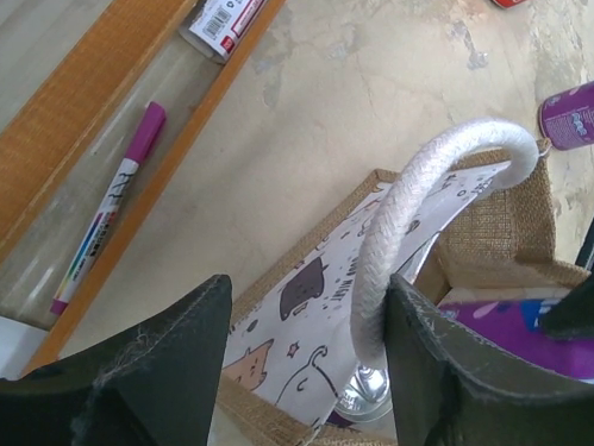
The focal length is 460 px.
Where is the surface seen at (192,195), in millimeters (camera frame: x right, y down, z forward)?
(-72, -19, 326)

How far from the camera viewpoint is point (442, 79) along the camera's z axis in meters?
0.44

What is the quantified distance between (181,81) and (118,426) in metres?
0.29

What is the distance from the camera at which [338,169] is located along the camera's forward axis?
1.249 ft

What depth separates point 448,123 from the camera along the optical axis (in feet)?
1.45

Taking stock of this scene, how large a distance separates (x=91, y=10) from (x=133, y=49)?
0.613 ft

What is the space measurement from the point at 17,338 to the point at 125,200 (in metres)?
0.10

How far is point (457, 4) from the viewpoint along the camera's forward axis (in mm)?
467

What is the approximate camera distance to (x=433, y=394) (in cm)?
8.3

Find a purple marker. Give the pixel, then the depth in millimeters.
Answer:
(105, 209), 289 millimeters

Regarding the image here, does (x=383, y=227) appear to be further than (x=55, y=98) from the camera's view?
No

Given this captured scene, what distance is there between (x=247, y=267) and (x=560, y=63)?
47.0cm

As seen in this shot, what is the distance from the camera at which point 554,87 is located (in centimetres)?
52.7

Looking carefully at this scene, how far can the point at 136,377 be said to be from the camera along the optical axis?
78mm

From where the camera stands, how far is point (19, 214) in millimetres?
140

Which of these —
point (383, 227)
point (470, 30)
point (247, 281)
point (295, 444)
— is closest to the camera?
point (383, 227)

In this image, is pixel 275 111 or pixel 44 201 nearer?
pixel 44 201

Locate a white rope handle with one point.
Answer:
(421, 192)

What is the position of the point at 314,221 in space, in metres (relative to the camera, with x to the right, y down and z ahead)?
(0.014, -0.001, 0.366)
